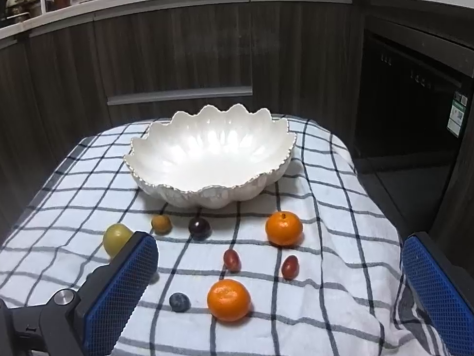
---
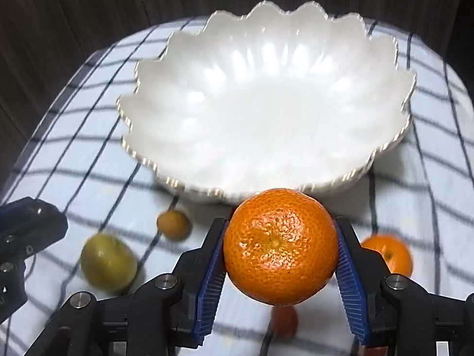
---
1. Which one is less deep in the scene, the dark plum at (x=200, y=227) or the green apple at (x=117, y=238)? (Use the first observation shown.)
The green apple, by the look of it.
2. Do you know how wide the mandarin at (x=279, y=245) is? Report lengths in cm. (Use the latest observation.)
I'd estimate 3.9cm.
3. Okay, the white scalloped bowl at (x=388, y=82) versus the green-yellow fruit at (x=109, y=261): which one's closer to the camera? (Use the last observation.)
The green-yellow fruit is nearer.
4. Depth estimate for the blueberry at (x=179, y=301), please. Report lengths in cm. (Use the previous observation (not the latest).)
Depth: 26.9cm.
